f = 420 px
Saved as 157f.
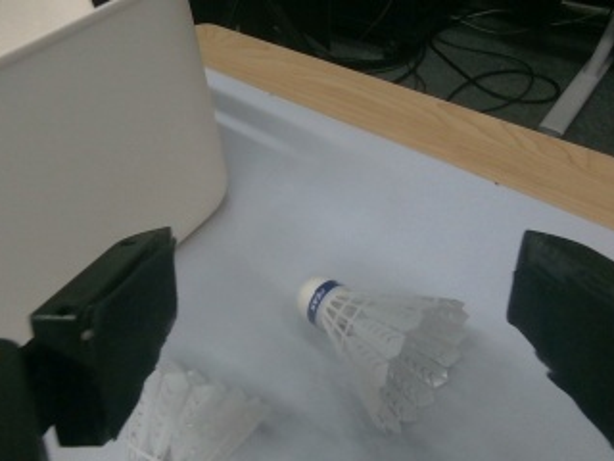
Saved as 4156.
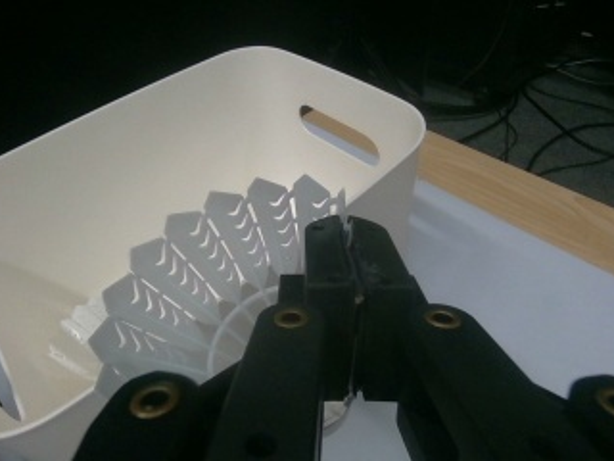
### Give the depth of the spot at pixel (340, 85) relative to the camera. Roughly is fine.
28 centimeters

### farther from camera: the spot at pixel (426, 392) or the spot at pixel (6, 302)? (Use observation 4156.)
the spot at pixel (6, 302)

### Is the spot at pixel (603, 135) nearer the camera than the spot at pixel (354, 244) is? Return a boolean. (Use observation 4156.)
false

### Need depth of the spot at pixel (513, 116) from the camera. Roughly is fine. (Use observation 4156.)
149 centimeters

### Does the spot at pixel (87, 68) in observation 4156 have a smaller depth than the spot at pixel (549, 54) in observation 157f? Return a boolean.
true

